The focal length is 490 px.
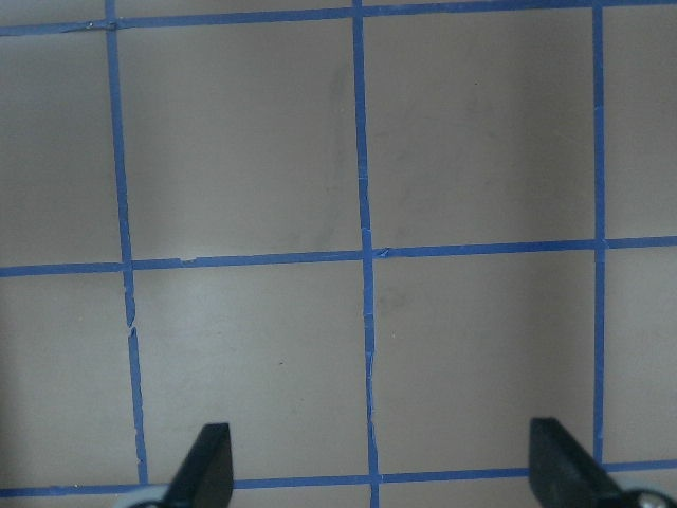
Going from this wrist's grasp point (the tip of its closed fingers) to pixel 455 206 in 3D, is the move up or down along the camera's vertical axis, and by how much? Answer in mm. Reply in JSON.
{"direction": "up", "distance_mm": 107}

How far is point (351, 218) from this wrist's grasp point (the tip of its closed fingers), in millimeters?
349

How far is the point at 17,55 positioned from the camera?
0.478 metres

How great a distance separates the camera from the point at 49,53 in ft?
1.570

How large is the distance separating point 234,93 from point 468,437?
427mm

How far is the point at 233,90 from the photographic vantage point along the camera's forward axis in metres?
0.483

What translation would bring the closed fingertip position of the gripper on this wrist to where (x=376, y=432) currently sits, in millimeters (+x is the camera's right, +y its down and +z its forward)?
(26, 128, 357)

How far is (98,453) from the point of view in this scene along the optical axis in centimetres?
51.7

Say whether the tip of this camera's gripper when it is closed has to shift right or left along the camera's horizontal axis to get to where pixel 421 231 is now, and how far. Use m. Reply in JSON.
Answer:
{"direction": "right", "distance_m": 0.070}

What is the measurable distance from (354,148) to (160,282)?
0.784 ft

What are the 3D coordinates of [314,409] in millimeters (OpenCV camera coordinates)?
(-27, 161, 514)

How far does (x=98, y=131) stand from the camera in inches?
19.13

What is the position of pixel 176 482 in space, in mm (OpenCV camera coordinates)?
(-38, 52, 113)

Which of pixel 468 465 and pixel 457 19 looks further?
pixel 468 465

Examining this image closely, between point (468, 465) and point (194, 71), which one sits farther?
point (468, 465)

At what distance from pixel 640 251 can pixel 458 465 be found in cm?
29.1

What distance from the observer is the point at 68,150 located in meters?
0.487

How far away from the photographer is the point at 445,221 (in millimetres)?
497

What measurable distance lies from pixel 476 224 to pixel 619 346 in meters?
0.198

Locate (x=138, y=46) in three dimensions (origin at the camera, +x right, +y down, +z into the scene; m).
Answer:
(-0.197, -0.205, 0.479)

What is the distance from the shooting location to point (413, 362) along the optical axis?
0.510 meters

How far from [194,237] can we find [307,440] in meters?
0.242

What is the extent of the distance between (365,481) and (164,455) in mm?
214

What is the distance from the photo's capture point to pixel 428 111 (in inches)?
19.14

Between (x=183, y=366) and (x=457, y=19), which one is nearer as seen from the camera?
(x=457, y=19)
